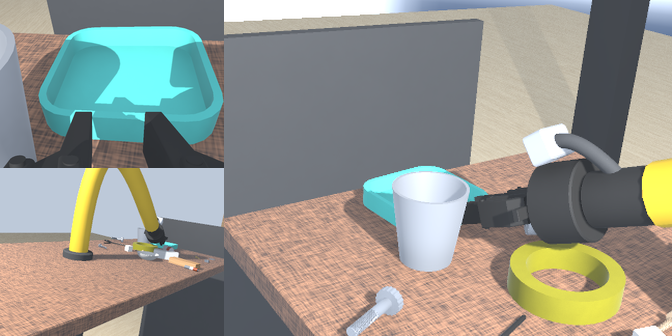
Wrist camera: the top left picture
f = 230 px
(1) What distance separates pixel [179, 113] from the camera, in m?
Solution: 0.152 metres
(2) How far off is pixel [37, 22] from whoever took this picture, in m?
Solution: 2.070 metres
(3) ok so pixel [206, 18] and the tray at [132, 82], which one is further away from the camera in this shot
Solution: pixel [206, 18]
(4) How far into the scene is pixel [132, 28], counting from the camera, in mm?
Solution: 213 millimetres
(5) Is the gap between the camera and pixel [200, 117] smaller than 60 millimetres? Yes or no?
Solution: no
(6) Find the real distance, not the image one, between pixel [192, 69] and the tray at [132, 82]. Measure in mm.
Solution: 50 millimetres
